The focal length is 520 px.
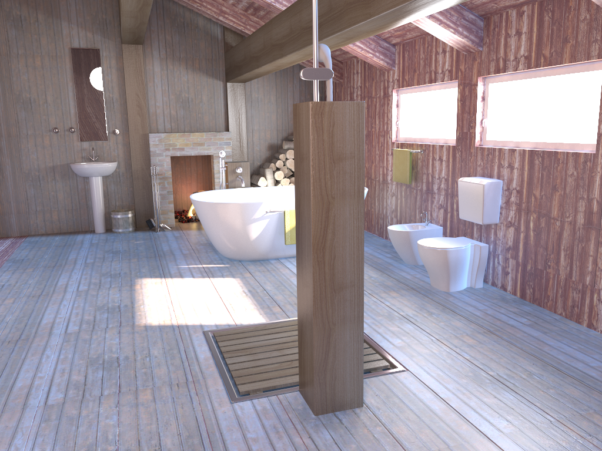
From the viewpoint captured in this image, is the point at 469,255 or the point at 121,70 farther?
the point at 121,70

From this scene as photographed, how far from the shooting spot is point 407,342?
3.34 m

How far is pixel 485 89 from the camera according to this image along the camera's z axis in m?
4.45

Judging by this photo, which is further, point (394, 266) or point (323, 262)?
point (394, 266)

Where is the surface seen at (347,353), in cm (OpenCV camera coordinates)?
(22, 62, 250)

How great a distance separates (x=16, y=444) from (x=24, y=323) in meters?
1.64

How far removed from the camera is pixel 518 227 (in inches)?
161

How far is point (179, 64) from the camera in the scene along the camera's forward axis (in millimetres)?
7189

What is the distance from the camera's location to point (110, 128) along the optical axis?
7.05 meters

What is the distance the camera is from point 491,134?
4544 mm

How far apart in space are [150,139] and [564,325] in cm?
550

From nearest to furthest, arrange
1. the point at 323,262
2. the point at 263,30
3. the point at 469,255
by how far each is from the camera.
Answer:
the point at 323,262 < the point at 469,255 < the point at 263,30

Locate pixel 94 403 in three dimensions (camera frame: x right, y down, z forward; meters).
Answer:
(-1.06, 0.91, 2.67)

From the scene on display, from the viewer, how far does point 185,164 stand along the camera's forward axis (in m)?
8.59

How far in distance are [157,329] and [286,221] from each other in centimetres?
191

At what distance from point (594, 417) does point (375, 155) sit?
4343mm

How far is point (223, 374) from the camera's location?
2929 millimetres

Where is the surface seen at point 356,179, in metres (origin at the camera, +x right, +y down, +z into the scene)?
(0.25, -0.21, 2.36)

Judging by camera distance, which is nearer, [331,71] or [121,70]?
[331,71]

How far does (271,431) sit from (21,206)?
5.84 meters

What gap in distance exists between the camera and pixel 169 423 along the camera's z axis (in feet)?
8.10

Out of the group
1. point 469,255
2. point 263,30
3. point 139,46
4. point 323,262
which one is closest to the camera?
point 323,262

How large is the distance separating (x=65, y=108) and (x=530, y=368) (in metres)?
6.31
